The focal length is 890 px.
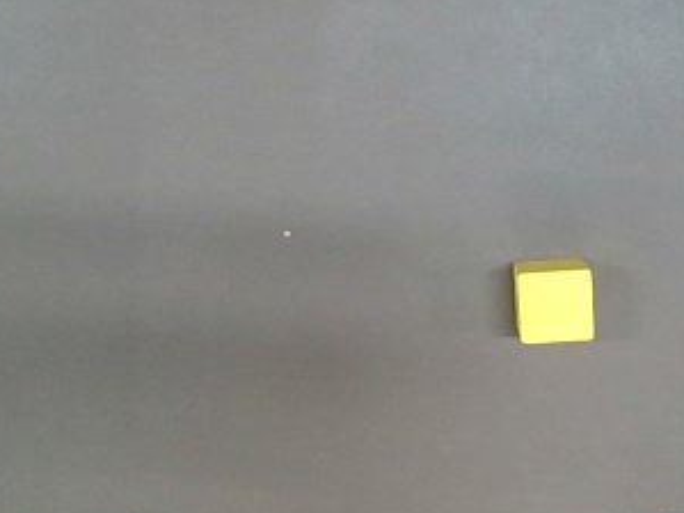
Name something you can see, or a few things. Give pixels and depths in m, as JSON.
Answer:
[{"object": "block", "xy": [550, 301], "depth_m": 0.589}]

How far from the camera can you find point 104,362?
0.686m

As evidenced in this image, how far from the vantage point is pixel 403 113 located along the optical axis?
62.5cm

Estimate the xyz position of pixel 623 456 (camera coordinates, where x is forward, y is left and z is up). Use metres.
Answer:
(0.644, -0.209, -0.149)

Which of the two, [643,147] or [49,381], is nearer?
[643,147]

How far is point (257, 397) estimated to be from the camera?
67.4cm

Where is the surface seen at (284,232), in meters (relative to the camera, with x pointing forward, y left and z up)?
(0.651, 0.039, 0.018)

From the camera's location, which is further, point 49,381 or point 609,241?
point 49,381

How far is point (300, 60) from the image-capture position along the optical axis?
62.9cm

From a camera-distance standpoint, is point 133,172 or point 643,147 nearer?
point 643,147

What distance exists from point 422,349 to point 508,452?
0.101 m

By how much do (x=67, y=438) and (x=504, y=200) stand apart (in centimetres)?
37.1

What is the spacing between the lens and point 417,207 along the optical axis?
63.5cm

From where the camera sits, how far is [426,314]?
647 mm

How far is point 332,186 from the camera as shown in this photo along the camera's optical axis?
641 millimetres

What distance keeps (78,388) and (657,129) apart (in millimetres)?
464

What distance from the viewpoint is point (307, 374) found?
0.666m

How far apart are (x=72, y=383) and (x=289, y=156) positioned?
23.6 cm
